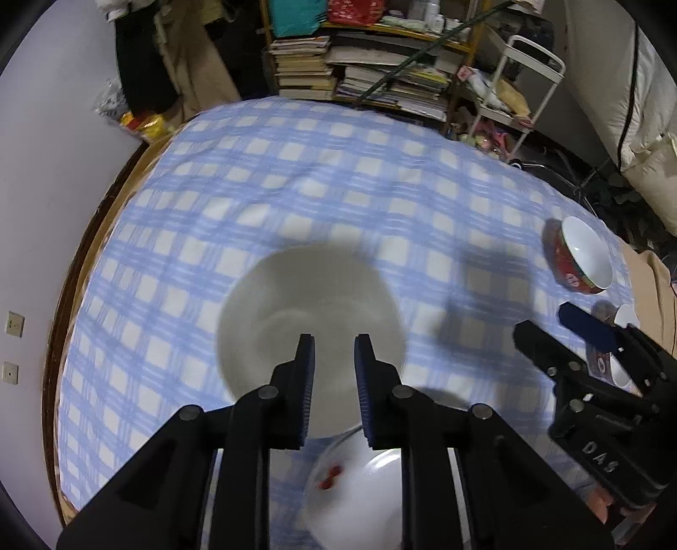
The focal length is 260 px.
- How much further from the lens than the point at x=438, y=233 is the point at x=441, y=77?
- 16.0 in.
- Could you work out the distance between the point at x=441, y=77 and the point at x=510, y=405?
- 38.4 in.
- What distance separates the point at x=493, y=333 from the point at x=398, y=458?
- 6.0 in.
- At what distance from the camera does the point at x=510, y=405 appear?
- 8.0 in.
